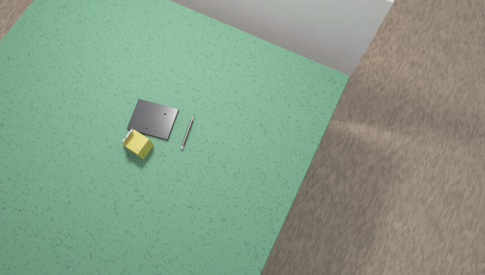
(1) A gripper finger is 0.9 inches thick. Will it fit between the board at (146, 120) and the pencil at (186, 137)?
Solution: Yes
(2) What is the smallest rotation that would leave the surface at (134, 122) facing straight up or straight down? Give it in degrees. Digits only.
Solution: 0
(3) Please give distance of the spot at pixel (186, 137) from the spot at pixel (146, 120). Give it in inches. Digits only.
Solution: 5.7
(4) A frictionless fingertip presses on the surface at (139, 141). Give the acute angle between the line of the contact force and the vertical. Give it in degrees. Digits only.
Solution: 0
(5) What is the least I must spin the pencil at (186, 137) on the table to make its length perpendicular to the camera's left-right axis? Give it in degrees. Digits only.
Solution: 19
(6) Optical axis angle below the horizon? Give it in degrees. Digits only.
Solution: 72
